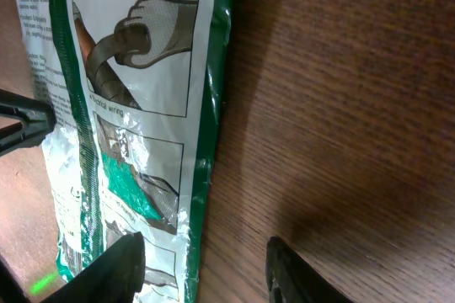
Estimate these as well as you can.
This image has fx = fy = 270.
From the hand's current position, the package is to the left.
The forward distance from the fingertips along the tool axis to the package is 2.6 centimeters.
